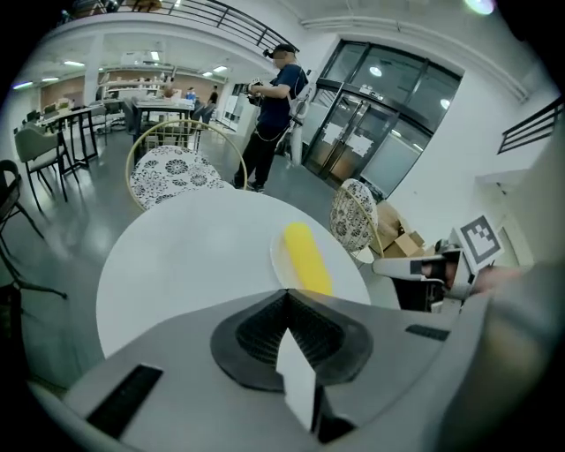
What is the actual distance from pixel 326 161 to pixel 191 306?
392.1 centimetres

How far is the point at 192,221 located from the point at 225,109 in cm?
541.5

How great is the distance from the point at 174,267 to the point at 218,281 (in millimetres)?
69

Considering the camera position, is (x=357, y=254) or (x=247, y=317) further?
(x=357, y=254)

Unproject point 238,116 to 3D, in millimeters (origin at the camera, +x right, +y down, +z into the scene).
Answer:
(-1405, -3403, 3330)

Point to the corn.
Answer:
(308, 257)

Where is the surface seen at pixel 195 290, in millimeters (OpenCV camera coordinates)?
(-122, 88, 154)

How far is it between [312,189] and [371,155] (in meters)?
1.716

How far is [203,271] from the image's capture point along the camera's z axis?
177 mm

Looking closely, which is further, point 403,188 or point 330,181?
point 330,181

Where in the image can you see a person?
(274, 105)

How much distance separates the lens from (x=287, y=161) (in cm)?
340.0

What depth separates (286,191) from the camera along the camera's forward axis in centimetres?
215.2

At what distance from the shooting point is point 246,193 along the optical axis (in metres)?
0.347

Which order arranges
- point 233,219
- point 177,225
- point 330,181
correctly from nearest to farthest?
1. point 177,225
2. point 233,219
3. point 330,181

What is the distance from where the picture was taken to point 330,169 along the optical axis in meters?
3.329

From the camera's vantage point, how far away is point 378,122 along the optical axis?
89.05 inches

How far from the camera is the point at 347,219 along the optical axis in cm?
65.5

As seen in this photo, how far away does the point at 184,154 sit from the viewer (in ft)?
1.679
